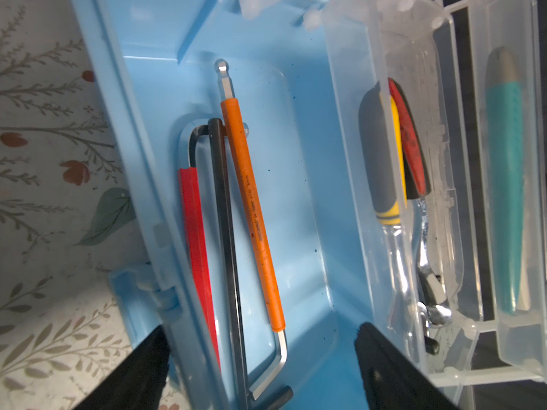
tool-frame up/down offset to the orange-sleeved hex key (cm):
up 7.7
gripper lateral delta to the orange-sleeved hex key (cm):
left 1.8
